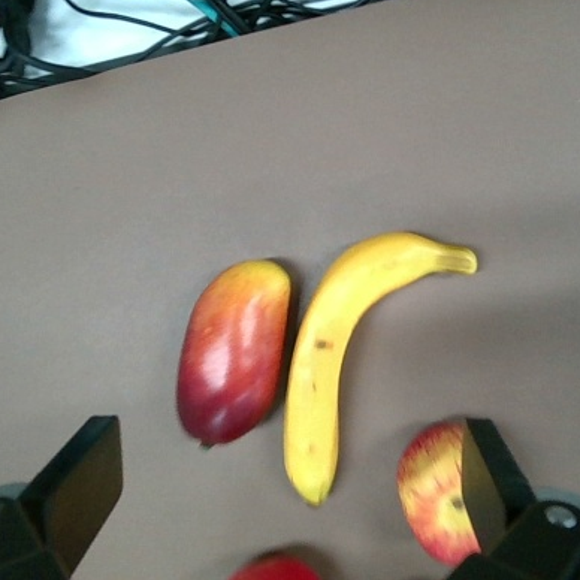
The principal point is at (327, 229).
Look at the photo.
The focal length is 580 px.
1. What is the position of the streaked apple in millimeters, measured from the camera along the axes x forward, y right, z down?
(319, 63, 146)
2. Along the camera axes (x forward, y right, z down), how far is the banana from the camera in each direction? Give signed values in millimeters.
(359, 7, 81)
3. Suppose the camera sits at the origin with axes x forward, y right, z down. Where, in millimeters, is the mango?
(350, -56, 72)
